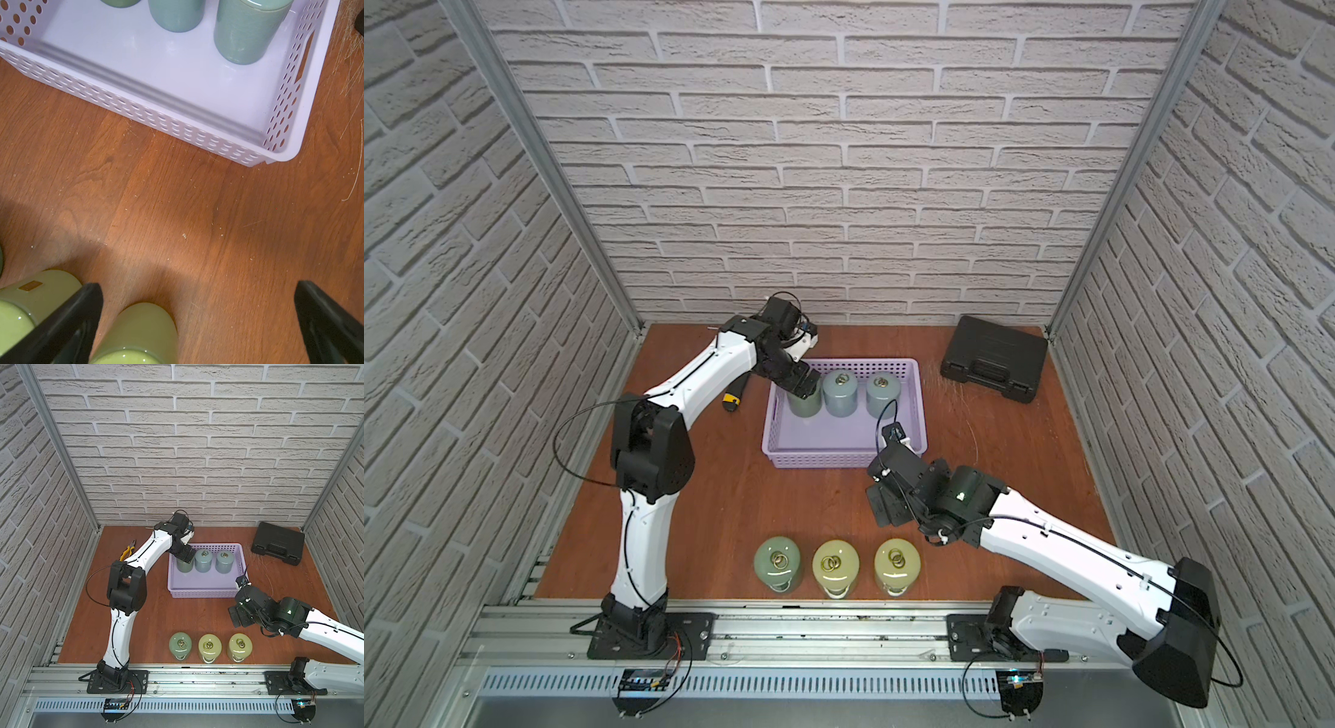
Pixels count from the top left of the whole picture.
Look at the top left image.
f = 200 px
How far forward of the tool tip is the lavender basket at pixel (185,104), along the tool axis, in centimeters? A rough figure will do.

Estimated 22cm.

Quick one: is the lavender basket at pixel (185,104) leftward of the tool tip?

yes

